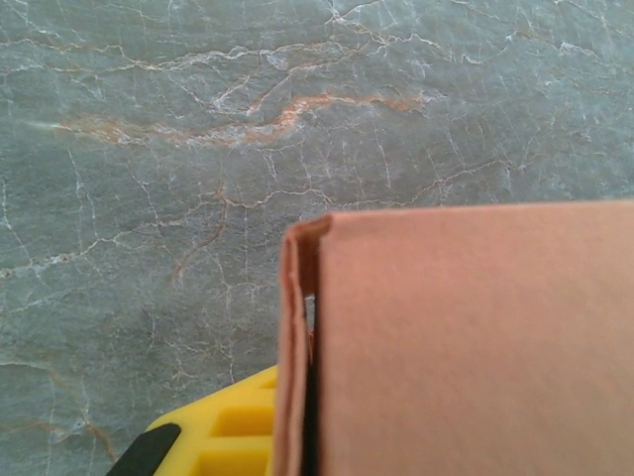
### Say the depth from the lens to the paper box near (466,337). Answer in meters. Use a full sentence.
Seen from the camera, the paper box near (466,337) lies at a depth of 0.054 m.

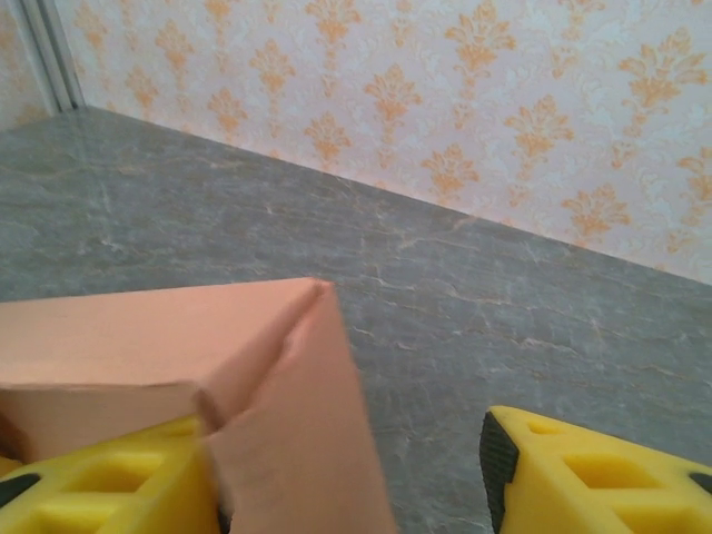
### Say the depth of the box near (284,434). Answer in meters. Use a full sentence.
Seen from the camera, the box near (284,434) lies at a depth of 0.065 m.

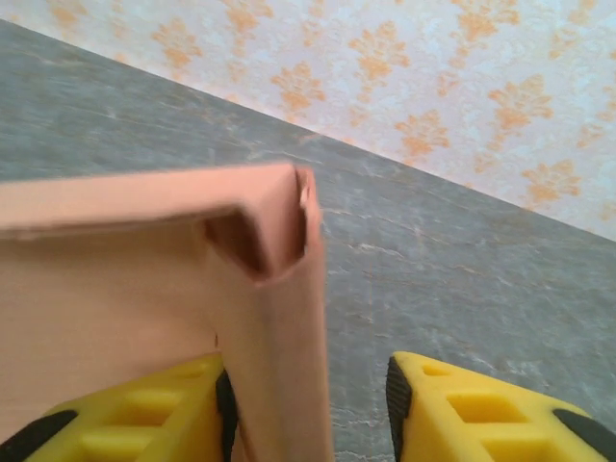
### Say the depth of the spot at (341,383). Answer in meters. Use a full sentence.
Seen from the camera, the spot at (341,383) lies at a depth of 0.216 m.

